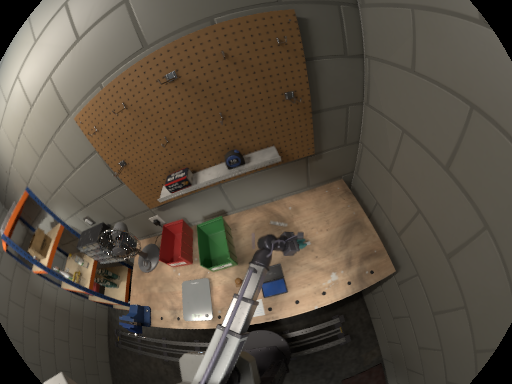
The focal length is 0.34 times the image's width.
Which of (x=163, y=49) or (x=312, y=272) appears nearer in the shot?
(x=163, y=49)

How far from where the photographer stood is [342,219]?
2.637 feet

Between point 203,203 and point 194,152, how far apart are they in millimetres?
341

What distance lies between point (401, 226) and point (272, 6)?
3.309 feet

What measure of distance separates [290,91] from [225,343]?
88.6 centimetres

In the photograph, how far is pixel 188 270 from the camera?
83.3 cm

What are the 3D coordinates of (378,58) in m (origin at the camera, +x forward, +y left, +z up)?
(0.389, -0.454, 0.495)

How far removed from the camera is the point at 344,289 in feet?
1.937

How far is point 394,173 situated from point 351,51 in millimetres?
535

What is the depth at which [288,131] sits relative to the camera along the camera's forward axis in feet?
2.161

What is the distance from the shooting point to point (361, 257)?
2.143ft

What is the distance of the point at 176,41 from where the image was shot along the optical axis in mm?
339

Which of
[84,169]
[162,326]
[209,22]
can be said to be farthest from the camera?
[162,326]

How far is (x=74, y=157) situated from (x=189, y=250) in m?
0.806

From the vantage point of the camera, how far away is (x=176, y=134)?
0.574m

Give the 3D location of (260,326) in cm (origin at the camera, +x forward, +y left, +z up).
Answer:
(122.6, -4.0, -120.6)

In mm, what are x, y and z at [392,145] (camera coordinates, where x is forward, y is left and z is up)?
(539, -561, 191)

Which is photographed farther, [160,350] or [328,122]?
[160,350]

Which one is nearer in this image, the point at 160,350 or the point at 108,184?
the point at 108,184

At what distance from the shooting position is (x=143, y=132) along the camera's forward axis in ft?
1.738

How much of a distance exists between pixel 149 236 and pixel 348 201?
131.4cm

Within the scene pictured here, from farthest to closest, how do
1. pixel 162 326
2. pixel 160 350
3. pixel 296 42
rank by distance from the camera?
pixel 160 350
pixel 162 326
pixel 296 42

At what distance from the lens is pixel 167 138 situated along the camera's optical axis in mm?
576
